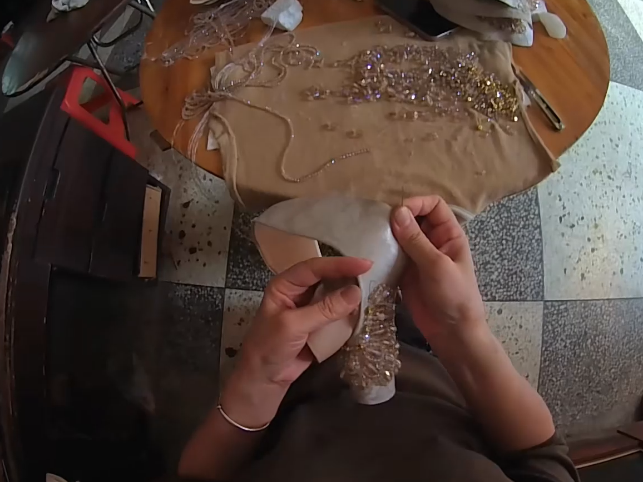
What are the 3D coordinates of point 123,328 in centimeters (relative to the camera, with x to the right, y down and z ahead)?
(-69.2, 30.4, 102.4)

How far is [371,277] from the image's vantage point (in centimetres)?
25.7

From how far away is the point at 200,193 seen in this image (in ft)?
4.09

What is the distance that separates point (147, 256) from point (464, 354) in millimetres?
1024

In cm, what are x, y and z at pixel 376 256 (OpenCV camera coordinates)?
(4.2, 1.2, 26.0)

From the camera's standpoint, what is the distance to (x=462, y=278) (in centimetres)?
24.0

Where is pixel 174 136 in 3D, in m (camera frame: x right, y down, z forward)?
(-0.224, -0.161, 0.472)

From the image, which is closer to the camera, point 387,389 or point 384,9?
point 387,389

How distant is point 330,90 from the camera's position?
427 millimetres

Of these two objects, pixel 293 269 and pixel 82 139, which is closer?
pixel 293 269

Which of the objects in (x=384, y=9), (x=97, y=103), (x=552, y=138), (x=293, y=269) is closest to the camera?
(x=293, y=269)

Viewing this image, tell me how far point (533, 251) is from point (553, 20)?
2.599 feet

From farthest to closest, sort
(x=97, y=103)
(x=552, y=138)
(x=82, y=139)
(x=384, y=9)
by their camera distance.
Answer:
(x=97, y=103), (x=82, y=139), (x=384, y=9), (x=552, y=138)

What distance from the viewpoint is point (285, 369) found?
26.1 centimetres

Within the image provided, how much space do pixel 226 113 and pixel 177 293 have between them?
91.0 centimetres

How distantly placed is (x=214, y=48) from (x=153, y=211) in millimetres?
687

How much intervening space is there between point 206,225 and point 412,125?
38.98 inches

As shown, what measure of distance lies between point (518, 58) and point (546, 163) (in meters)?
0.19

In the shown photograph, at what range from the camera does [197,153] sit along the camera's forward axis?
0.45 m

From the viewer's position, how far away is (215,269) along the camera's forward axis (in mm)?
1178

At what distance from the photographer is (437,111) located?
39.1 centimetres

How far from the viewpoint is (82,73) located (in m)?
1.02
